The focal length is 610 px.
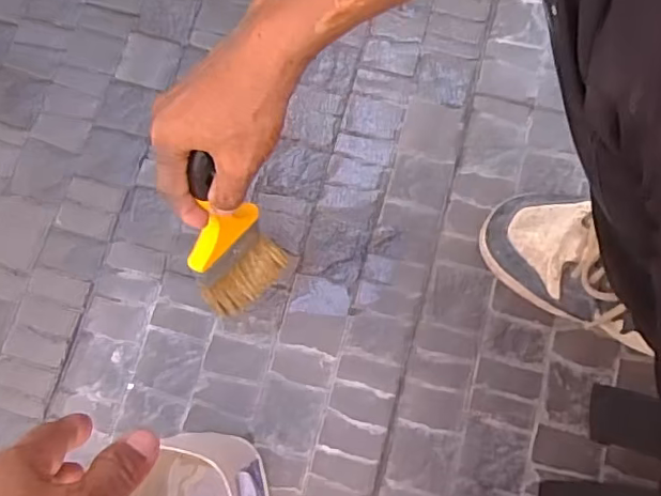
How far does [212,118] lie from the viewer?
35.8 centimetres

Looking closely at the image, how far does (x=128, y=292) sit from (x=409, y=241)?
0.276 metres

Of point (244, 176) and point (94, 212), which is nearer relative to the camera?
point (244, 176)

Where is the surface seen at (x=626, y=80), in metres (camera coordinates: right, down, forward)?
(0.109, -0.062, 0.225)

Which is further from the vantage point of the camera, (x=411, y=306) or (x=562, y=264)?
(x=411, y=306)

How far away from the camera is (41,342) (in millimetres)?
581

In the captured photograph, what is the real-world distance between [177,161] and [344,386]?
0.277 metres

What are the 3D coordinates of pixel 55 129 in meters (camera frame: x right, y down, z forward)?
(-0.286, -0.123, 0.635)

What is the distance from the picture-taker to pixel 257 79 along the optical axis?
1.141 ft

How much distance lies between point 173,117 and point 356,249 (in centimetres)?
27.0

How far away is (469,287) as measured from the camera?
0.581 meters

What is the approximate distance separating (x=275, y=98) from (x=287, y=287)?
0.858 ft

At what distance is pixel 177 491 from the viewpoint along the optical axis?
19.76 inches

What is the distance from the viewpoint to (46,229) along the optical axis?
0.609 m

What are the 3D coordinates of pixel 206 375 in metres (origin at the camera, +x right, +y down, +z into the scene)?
(-0.115, 0.119, 0.567)

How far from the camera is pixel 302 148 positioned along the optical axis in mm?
622

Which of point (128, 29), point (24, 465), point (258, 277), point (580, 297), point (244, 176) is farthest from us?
point (128, 29)

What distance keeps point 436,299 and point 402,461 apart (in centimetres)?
15.0

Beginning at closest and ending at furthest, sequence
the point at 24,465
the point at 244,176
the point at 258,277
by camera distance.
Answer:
the point at 24,465 < the point at 244,176 < the point at 258,277

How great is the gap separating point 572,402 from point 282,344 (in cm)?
26.8

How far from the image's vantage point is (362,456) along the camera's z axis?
54.6cm

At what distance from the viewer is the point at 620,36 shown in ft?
0.710
